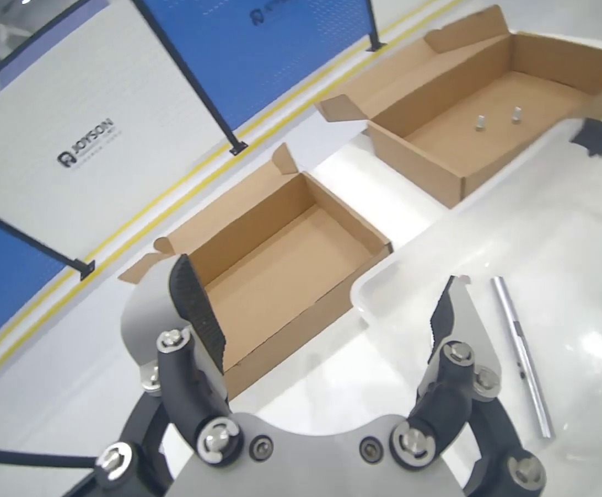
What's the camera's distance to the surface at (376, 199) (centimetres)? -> around 42 centimetres
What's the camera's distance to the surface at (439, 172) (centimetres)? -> around 33 centimetres
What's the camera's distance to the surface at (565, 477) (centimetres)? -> around 17 centimetres
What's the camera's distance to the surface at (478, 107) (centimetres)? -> around 45 centimetres
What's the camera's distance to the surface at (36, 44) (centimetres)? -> around 125 centimetres
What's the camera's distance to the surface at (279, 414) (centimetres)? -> around 29 centimetres
